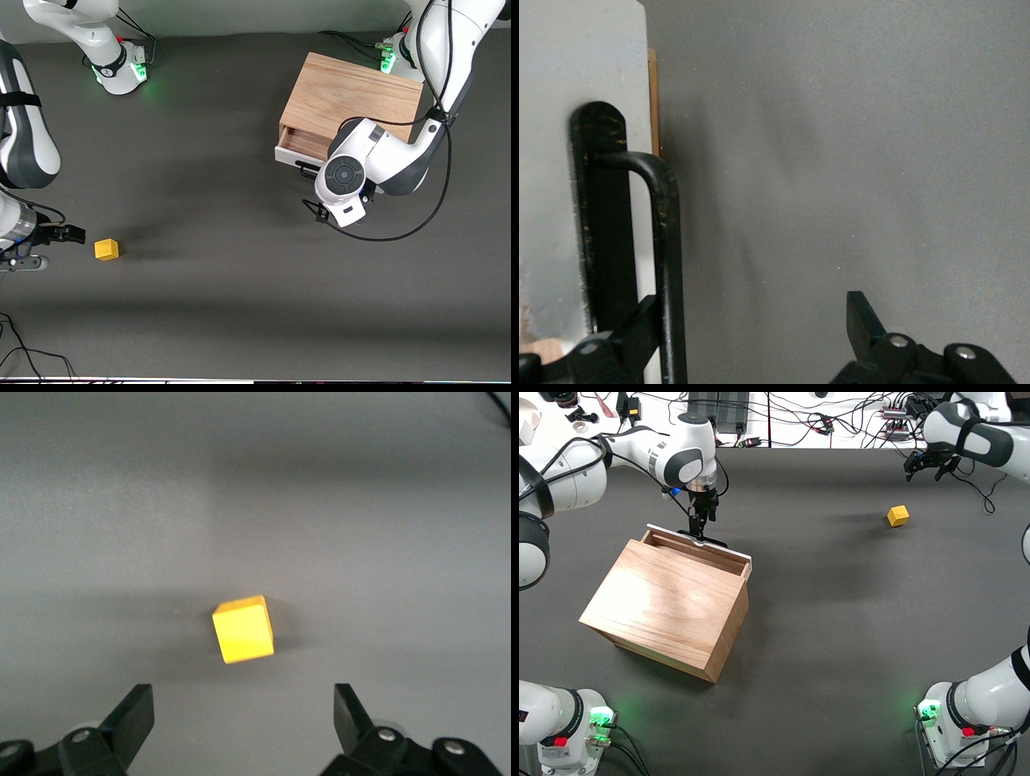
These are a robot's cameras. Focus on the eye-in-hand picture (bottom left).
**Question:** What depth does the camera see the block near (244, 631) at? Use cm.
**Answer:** approximately 29.5 cm

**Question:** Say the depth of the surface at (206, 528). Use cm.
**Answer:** approximately 33.0 cm

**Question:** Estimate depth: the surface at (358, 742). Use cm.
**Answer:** approximately 11.1 cm

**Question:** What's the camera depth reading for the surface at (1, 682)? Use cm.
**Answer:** approximately 36.0 cm

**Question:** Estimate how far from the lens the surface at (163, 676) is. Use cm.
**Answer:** approximately 35.5 cm

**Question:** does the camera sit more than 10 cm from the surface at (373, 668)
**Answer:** yes

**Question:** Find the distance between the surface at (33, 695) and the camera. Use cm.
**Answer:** approximately 36.2 cm

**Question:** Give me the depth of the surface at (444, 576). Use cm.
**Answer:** approximately 33.3 cm

